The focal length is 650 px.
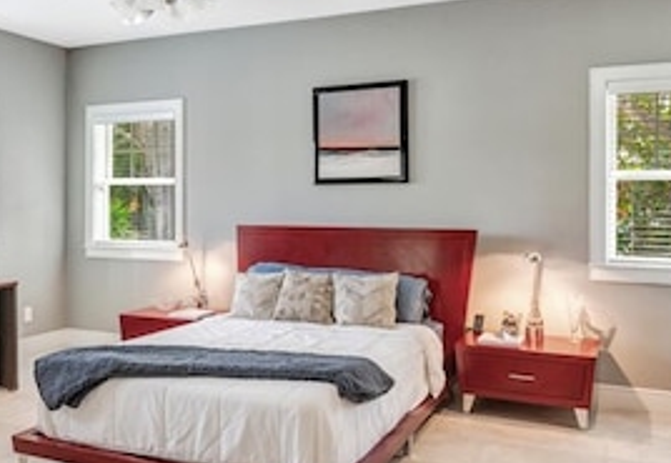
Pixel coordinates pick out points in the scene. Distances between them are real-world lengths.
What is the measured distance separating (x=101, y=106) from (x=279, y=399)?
3988 mm

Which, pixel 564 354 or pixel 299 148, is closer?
pixel 564 354

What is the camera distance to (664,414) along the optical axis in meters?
3.95

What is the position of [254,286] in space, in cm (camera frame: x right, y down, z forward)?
(-56, 37, 449)

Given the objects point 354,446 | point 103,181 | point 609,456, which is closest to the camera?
point 354,446

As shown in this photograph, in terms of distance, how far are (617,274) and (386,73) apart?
81.6 inches

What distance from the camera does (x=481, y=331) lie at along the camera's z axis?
14.2ft

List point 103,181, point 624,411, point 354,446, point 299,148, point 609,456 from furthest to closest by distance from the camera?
1. point 103,181
2. point 299,148
3. point 624,411
4. point 609,456
5. point 354,446

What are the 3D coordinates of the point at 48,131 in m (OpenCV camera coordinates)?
(-2.52, -0.90, 5.71)

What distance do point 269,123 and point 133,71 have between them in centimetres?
143

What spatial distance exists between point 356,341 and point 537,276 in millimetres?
1367

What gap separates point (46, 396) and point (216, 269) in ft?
7.58

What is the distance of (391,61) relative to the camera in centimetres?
461

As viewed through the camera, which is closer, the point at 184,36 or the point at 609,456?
the point at 609,456

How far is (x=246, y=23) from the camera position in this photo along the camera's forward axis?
5.00 meters

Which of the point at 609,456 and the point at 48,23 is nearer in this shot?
the point at 609,456

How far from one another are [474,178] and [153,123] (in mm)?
2837

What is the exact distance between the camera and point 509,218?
4310 mm

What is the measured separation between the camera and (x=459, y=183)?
14.6 feet

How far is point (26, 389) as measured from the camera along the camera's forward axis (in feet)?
15.3

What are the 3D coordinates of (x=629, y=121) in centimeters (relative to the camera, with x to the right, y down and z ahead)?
(187, -71, 403)

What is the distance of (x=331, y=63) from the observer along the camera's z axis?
480cm

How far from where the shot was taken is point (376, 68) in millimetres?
4658
